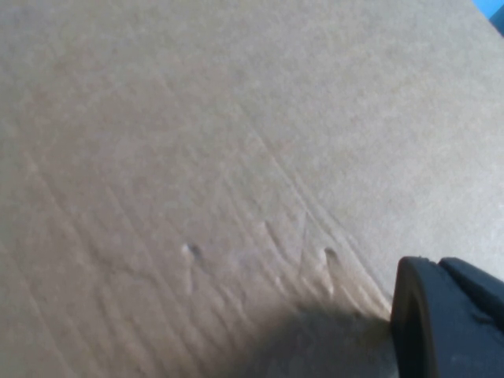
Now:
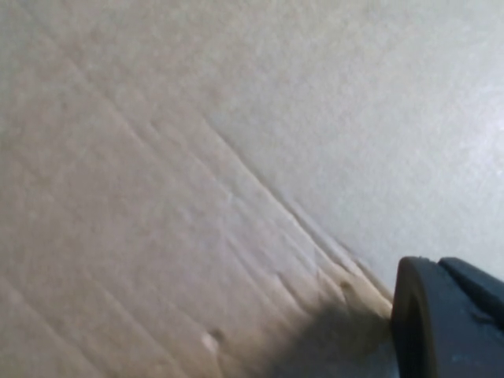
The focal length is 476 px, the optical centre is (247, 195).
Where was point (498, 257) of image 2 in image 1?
out of view
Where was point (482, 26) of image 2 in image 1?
out of view
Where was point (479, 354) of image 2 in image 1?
on the gripper
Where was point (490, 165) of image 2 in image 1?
out of view
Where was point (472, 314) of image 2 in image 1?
on the gripper
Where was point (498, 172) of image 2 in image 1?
out of view
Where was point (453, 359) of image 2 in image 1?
on the gripper
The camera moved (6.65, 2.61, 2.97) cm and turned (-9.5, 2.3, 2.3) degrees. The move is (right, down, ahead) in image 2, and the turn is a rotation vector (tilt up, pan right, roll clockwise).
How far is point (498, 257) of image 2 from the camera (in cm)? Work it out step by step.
Match in image 1: out of view, so can't triangulate
Depth ≈ 12.7 cm
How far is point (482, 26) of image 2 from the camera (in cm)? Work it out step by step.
Match in image 1: out of view, so can't triangulate
Depth ≈ 15.8 cm
